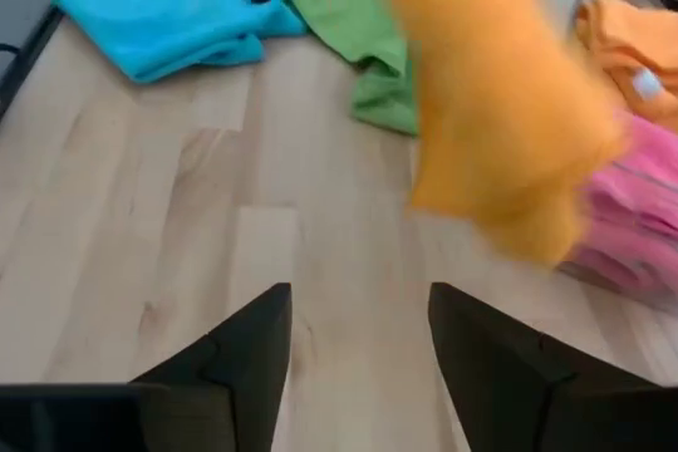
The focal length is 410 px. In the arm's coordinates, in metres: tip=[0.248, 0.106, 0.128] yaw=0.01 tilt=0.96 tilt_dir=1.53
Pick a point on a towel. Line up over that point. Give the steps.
Towel: pixel (160, 37)
Spot straight below the gripper: (327, 408)
Gap right in the image ≈ -0.154 m
Gap up in the image ≈ 0.303 m
Image right, in the arm's axes = (cos(yaw), sin(yaw)) = (cos(0.01), sin(0.01)) = (1.000, 0.010)
Image up, in the arm's axes = (-sin(yaw), cos(yaw)) = (-0.010, 1.000)
Move = gap right × image right + gap up × image up = -0.154 × (1.000, 0.010) + 0.303 × (-0.010, 1.000) = (-0.157, 0.301) m
Target = tip + move = (0.248, 0.106) + (-0.157, 0.301) = (0.091, 0.407) m
Distance to move = √((-0.157)² + 0.301²) = 0.339 m
Lined up already (within 0.02 m)? 0.339 ≥ 0.02, so no
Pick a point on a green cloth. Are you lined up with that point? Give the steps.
Green cloth: pixel (352, 24)
Spot straight below the gripper: (327, 408)
Gap right in the image ≈ 0.026 m
Gap up in the image ≈ 0.383 m
Image right, in the arm's axes = (cos(yaw), sin(yaw)) = (cos(0.01), sin(0.01)) = (1.000, 0.010)
Image up, in the arm's axes = (-sin(yaw), cos(yaw)) = (-0.010, 1.000)
Move = gap right × image right + gap up × image up = 0.026 × (1.000, 0.010) + 0.383 × (-0.010, 1.000) = (0.022, 0.383) m
Target = tip + move = (0.248, 0.106) + (0.022, 0.383) = (0.270, 0.489) m
Distance to move = √(0.022² + 0.383²) = 0.384 m
Lined up (within 0.02 m)? 0.384 ≥ 0.02, so no
